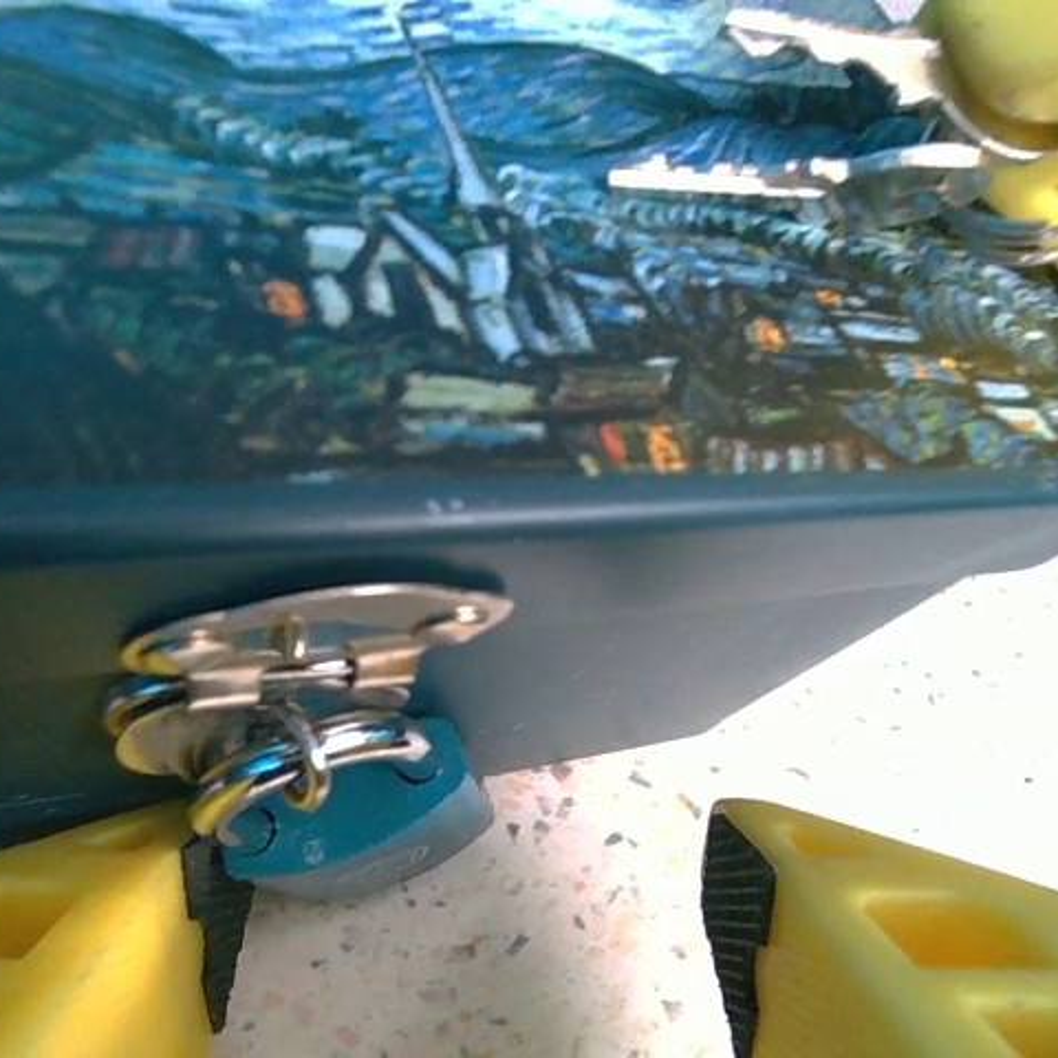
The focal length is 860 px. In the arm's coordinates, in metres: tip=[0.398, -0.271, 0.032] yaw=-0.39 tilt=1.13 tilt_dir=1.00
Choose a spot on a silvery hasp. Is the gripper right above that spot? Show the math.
Silvery hasp: pixel (309, 640)
Going straight down, the gripper lands at: (418, 881)
Error right in the image: about -0.027 m
Error up in the image: about -0.002 m
Image right, in the arm's axes = (cos(yaw), sin(yaw)) = (cos(-0.39), sin(-0.39)) = (0.925, -0.380)
Image up, in the arm's axes = (-sin(yaw), cos(yaw)) = (0.380, 0.925)
Move = error right * image right + error up * image up = -0.027 * (0.925, -0.380) + (-0.002) * (0.380, 0.925) = (-0.026, 0.008) m
Target = tip + move = (0.398, -0.271) + (-0.026, 0.008) = (0.372, -0.263) m
Distance to move = sqrt((-0.026)^2 + 0.008^2) = 0.027 m
Lined up (within 0.02 m)? 0.027 >= 0.02, so no
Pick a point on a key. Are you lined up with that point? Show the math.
Key: pixel (781, 175)
Going straight down, the gripper lands at: (418, 881)
Error right in the image: about 0.005 m
Error up in the image: about 0.041 m
Image right, in the arm's axes = (cos(yaw), sin(yaw)) = (cos(-0.39), sin(-0.39)) = (0.925, -0.380)
Image up, in the arm's axes = (-sin(yaw), cos(yaw)) = (0.380, 0.925)
Move = error right * image right + error up * image up = 0.005 * (0.925, -0.380) + 0.041 * (0.380, 0.925) = (0.020, 0.036) m
Target = tip + move = (0.398, -0.271) + (0.020, 0.036) = (0.418, -0.235) m
Distance to move = sqrt(0.020^2 + 0.036^2) = 0.041 m
Lined up (within 0.02 m)? 0.041 >= 0.02, so no
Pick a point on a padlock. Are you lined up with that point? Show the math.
Padlock: pixel (353, 810)
Going straight down, the gripper lands at: (418, 881)
Error right in the image: about -0.017 m
Error up in the image: about -0.004 m
Image right, in the arm's axes = (cos(yaw), sin(yaw)) = (cos(-0.39), sin(-0.39)) = (0.925, -0.380)
Image up, in the arm's axes = (-sin(yaw), cos(yaw)) = (0.380, 0.925)
Move = error right * image right + error up * image up = -0.017 * (0.925, -0.380) + (-0.004) * (0.380, 0.925) = (-0.017, 0.003) m
Target = tip + move = (0.398, -0.271) + (-0.017, 0.003) = (0.381, -0.268) m
Distance to move = sqrt((-0.017)^2 + 0.003^2) = 0.017 m
Lined up (within 0.02 m)? 0.017 < 0.02, so yes
